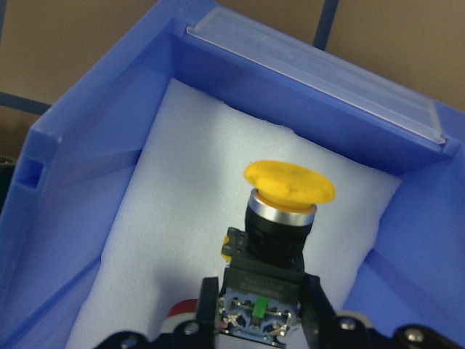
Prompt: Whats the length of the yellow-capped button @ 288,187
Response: Roughly 4.1 cm at its longest.

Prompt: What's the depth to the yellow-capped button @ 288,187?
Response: It's about 14.5 cm away.

